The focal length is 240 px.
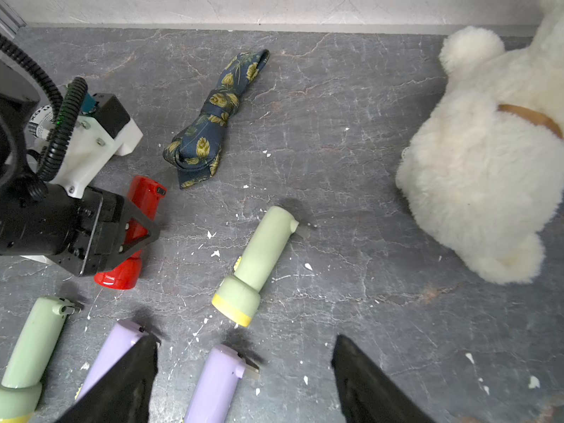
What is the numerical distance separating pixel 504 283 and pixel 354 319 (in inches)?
5.73

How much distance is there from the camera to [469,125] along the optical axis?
20.2cm

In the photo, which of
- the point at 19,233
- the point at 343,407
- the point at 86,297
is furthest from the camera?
the point at 86,297

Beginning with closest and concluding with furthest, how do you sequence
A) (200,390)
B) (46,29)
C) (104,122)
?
(104,122) → (200,390) → (46,29)

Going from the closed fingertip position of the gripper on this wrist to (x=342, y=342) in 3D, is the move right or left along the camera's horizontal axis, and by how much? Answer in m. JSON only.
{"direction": "right", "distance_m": 0.036}

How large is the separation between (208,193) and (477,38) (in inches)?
13.14

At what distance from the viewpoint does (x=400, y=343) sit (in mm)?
250

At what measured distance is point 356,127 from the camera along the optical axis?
326mm

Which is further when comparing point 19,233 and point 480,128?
point 480,128

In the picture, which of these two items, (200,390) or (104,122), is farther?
(200,390)

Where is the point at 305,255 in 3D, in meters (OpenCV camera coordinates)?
(0.024, 0.047, 0.279)

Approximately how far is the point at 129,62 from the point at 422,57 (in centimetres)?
46.3

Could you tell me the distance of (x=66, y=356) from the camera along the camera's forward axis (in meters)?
0.251

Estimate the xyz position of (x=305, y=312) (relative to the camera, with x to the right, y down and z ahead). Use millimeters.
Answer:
(22, 101, 261)

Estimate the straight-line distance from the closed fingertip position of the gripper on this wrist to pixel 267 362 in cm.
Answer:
18.1

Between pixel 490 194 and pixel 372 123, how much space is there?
16.3cm

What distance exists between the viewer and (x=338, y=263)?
275 mm

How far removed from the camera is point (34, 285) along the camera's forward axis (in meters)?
0.277

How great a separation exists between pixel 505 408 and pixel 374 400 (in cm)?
25.5

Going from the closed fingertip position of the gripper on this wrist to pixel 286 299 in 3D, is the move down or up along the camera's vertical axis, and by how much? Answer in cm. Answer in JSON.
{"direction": "down", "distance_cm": 4.0}

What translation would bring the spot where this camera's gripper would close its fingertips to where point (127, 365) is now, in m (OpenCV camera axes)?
(-0.032, -0.009, -0.031)

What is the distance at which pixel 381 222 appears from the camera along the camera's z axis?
287mm

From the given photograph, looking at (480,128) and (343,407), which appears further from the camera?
(480,128)

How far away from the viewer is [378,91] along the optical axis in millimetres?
341

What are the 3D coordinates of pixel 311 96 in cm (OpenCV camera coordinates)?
(3.9, -15.1, 34.4)

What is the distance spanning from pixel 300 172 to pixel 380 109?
132mm

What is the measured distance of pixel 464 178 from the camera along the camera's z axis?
201 mm
